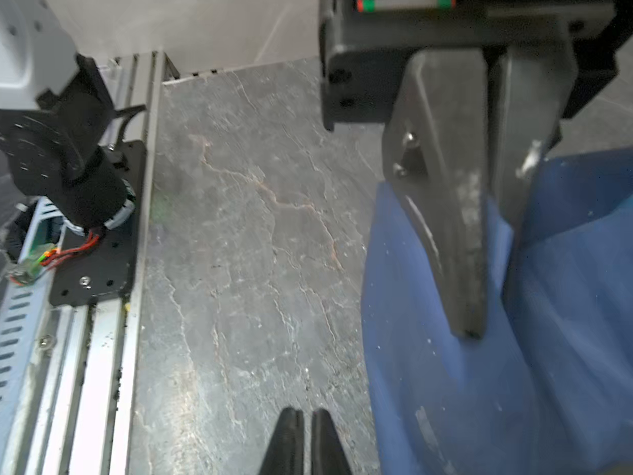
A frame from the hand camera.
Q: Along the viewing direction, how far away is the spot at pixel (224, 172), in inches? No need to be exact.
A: ~15 inches
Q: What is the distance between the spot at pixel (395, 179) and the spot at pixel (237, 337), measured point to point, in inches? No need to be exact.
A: ~8 inches
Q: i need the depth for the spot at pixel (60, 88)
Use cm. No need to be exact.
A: ~24 centimeters
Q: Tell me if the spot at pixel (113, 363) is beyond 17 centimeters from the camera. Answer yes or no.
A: yes
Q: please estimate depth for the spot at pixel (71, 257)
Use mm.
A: ~324 millimeters
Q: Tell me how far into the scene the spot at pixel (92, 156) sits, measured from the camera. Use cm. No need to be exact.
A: ~30 centimeters
